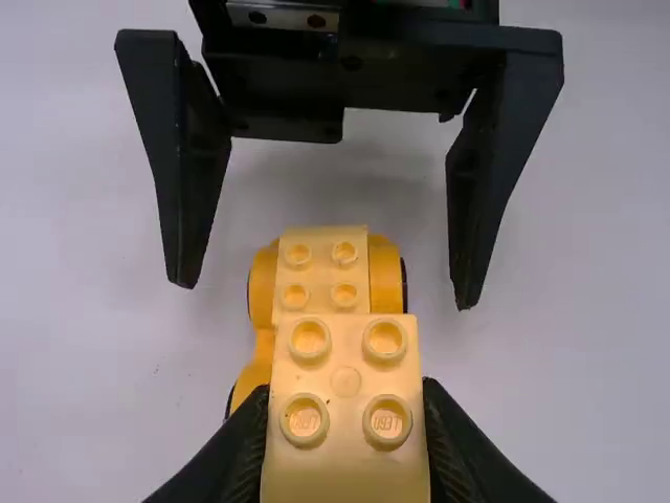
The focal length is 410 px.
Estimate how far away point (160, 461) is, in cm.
14.6
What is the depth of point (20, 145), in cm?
24.4
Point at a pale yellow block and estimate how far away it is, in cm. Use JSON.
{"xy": [340, 366], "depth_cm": 8.8}
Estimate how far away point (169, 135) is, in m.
0.127
